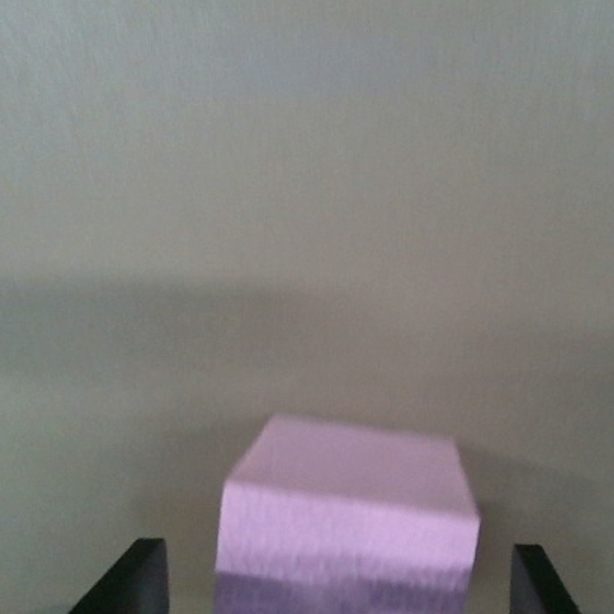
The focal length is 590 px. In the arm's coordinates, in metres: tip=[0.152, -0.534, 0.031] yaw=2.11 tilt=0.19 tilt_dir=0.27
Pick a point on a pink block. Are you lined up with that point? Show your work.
Pink block: pixel (344, 574)
Going straight down, the gripper lands at: (340, 573)
Offset right in the picture ~ 0.006 m
Offset up in the picture ~ 0.021 m
Picture right, in the arm's axes = (cos(yaw), sin(yaw)) = (cos(2.11), sin(2.11)) = (-0.513, 0.858)
Picture up, in the arm's axes = (-sin(yaw), cos(yaw)) = (-0.858, -0.513)
Move = offset right * picture right + offset up * picture up = 0.006 * (-0.513, 0.858) + 0.021 * (-0.858, -0.513) = (-0.021, -0.006) m
Goal = tip + move = (0.152, -0.534) + (-0.021, -0.006) = (0.131, -0.540) m
Distance to move = sqrt((-0.021)**2 + (-0.006)**2) = 0.022 m
Lined up (within 0.02 m)? 0.022 >= 0.02, so no
